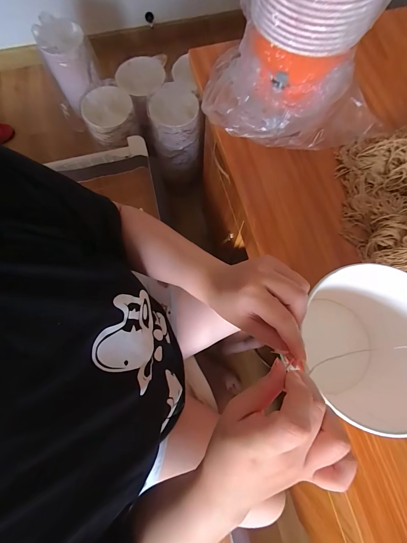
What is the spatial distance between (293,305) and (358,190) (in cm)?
31.2

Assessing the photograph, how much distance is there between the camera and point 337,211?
0.461 m

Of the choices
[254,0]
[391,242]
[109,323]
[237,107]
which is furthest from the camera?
[237,107]

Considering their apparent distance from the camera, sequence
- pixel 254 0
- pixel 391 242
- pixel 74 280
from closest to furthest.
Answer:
1. pixel 74 280
2. pixel 254 0
3. pixel 391 242

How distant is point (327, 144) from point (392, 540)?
1.887 ft

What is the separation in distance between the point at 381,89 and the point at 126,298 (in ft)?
2.012

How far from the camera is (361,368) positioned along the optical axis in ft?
1.299

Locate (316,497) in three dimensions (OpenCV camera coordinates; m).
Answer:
(0.242, 0.484, 0.591)

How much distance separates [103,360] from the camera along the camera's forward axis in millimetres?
291

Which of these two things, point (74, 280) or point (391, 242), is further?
point (391, 242)

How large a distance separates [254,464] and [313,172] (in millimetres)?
443

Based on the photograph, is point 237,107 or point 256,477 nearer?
point 256,477

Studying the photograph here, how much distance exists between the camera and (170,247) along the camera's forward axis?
373mm

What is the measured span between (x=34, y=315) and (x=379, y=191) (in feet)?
1.710

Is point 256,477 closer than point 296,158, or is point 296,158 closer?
point 256,477

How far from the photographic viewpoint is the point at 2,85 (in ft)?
4.408

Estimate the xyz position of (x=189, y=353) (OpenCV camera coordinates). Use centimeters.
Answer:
(-3.3, 19.1, 63.9)

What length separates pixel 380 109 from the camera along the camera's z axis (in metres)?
0.534

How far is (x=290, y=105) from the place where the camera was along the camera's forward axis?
0.435 meters

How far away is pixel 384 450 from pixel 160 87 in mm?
1028

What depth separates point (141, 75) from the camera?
86.7 centimetres

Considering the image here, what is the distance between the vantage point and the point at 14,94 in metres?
1.377

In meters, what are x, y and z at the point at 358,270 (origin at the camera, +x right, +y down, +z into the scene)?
(0.170, -0.002, 0.301)
